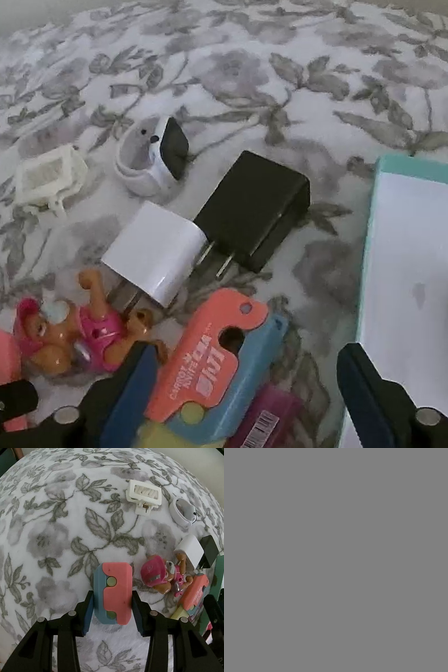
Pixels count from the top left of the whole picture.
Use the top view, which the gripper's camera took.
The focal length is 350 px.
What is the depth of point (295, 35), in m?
0.284
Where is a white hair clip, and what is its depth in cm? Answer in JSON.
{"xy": [48, 182], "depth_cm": 20.9}
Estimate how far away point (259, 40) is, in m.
0.287
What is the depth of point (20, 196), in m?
0.208
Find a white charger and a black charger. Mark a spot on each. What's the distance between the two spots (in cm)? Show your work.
White charger: at (155, 258), depth ≈ 16.6 cm
Black charger: at (255, 210), depth ≈ 17.0 cm
Offset in the image plane ≈ 5.4 cm
Depth offset = 17.0 - 16.6 = 0.4 cm
Total distance = √(offset in the image plane² + depth offset²) = √(5.4² + 0.4²) = 5.4 cm
